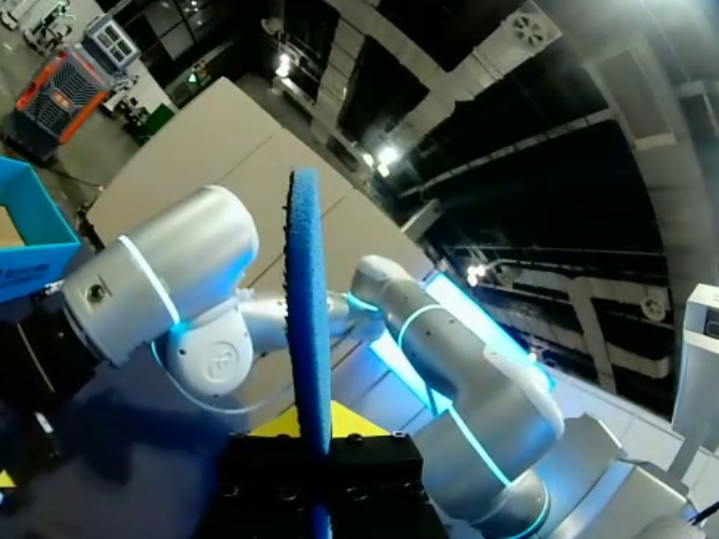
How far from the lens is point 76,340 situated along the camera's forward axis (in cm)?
16.1

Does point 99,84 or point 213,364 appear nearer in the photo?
point 213,364

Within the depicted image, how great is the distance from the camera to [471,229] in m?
7.94

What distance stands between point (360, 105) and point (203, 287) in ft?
26.43

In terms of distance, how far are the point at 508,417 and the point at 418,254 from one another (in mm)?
1967

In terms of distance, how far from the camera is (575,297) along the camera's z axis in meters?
6.16

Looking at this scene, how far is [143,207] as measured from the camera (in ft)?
6.63

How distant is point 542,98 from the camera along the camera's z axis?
4.04 m

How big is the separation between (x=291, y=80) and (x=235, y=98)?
22.275 ft

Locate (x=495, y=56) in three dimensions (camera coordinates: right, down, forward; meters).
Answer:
(2.337, -3.468, 3.897)

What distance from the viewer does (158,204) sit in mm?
2047

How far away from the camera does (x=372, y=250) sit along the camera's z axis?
2.18 meters

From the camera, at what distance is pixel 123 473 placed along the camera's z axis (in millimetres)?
317

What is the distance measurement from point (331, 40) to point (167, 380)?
7504mm

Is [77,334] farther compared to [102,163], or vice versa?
[102,163]

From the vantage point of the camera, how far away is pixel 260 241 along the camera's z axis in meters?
2.15

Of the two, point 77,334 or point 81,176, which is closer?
point 77,334

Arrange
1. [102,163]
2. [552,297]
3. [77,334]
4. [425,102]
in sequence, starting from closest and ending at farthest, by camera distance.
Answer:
[77,334]
[102,163]
[425,102]
[552,297]

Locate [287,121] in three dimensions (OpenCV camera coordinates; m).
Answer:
(-1.942, -4.216, 7.990)

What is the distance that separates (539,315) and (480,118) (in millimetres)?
5552

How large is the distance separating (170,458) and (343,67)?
780.8cm

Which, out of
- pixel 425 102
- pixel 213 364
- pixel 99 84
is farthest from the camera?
pixel 425 102

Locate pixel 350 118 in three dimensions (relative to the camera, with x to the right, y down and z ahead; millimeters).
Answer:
(-150, -4098, 7813)
